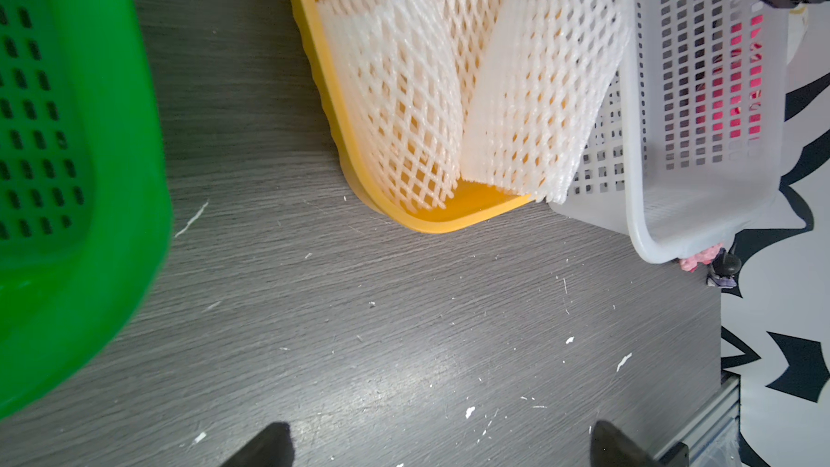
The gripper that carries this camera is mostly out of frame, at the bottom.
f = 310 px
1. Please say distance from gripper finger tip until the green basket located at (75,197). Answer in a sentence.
Distance is 19.1 centimeters.
